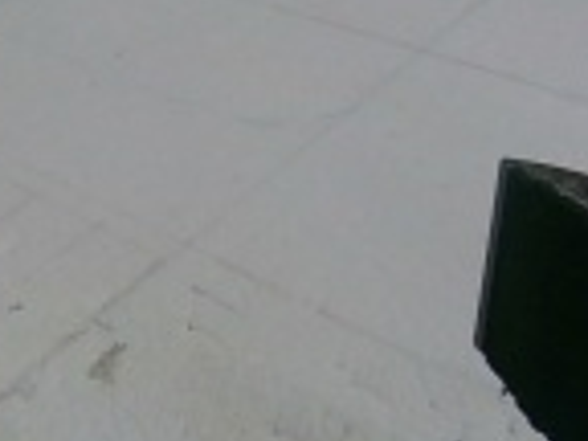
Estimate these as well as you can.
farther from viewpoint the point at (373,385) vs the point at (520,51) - the point at (520,51)
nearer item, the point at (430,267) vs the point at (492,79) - the point at (430,267)
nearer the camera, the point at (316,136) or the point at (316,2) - the point at (316,136)
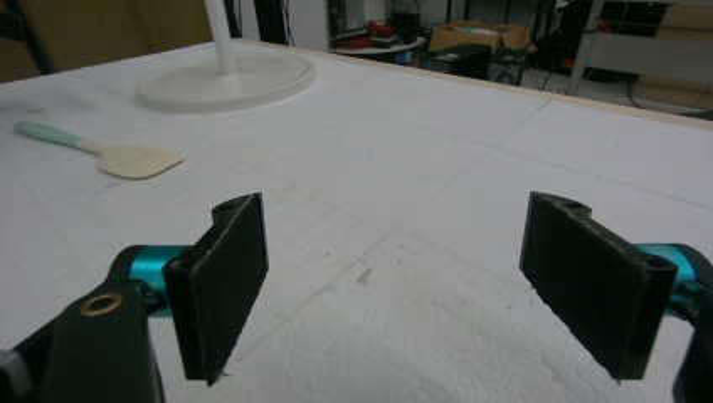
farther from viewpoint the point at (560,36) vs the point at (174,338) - the point at (560,36)
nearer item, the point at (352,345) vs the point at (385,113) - the point at (352,345)
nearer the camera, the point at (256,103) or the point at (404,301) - the point at (404,301)
